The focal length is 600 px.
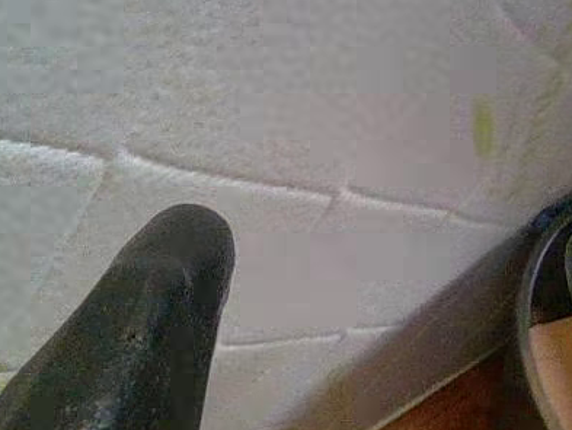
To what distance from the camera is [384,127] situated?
208 mm

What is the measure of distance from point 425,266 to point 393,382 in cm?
18.1

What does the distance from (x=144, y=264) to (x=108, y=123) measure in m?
0.082

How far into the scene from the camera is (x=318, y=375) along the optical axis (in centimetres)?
35.3

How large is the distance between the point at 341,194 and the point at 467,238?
129 millimetres

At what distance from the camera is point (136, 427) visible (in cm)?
6.4

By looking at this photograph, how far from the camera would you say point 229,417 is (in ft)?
1.077

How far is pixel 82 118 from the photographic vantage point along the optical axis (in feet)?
0.482

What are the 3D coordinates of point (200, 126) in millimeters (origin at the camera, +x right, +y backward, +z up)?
(-23, -166, 24)

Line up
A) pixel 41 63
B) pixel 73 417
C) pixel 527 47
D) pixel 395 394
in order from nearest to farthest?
pixel 73 417 → pixel 41 63 → pixel 527 47 → pixel 395 394

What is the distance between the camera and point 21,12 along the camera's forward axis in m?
0.123

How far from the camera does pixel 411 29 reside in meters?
0.180

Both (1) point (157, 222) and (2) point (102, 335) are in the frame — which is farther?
(1) point (157, 222)

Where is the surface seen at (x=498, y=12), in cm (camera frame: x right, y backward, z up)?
(7.3, -19.4, 6.9)

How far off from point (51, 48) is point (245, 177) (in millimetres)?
73

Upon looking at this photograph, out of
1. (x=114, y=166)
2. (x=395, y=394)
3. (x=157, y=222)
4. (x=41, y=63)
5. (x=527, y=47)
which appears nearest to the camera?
(x=157, y=222)

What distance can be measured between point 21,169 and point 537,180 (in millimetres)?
263

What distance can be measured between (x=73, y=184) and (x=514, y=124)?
0.612 feet

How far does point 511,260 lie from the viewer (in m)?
0.390

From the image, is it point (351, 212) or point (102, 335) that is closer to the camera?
point (102, 335)

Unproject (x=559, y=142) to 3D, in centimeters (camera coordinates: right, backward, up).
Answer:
(14.3, -29.4, 3.8)

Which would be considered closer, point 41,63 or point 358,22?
point 41,63

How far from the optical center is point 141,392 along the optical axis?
0.212 feet
